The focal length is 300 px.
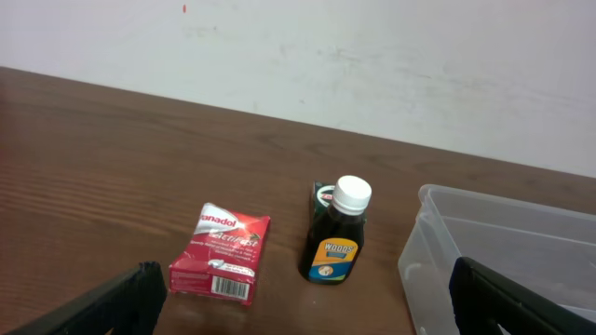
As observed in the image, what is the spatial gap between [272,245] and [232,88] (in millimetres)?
355

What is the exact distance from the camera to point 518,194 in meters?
0.542

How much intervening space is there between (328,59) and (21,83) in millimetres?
537

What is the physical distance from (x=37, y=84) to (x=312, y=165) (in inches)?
20.08

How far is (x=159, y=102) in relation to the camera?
22.22 inches

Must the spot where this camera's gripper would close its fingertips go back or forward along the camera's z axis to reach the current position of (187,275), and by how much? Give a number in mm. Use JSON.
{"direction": "forward", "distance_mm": 152}

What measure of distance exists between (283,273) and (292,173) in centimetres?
18.2

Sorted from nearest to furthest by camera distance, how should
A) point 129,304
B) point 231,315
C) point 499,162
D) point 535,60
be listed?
point 129,304
point 231,315
point 535,60
point 499,162

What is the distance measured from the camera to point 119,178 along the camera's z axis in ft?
1.202

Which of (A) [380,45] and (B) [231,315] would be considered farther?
(A) [380,45]

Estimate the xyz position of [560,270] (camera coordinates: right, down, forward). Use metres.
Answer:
(0.311, 0.122, 0.358)

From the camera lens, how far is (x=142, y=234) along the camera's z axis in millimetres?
302

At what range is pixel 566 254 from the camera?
34.4 centimetres

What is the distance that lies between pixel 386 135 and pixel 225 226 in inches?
17.21

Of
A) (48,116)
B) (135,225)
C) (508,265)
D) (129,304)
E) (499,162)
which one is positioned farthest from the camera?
(499,162)

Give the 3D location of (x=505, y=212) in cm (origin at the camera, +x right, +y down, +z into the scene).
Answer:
(21.1, 4.5, 30.8)

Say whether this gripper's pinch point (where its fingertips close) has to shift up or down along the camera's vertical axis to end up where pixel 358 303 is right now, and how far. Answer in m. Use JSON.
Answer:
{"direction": "down", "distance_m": 0.095}

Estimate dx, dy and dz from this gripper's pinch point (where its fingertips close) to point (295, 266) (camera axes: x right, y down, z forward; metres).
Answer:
(-0.004, 0.066, 0.213)

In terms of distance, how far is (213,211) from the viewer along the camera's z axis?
11.64 inches

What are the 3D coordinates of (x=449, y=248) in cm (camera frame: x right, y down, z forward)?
(11.7, 6.3, 23.5)

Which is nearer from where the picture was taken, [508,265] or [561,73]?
[508,265]

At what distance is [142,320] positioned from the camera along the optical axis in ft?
0.276

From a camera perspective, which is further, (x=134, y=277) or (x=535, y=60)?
(x=535, y=60)

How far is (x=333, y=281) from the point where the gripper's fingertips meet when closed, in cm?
21.4

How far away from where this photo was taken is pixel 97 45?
53.3 cm

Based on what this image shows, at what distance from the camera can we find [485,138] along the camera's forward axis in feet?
2.038

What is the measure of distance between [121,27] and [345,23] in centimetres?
38.4
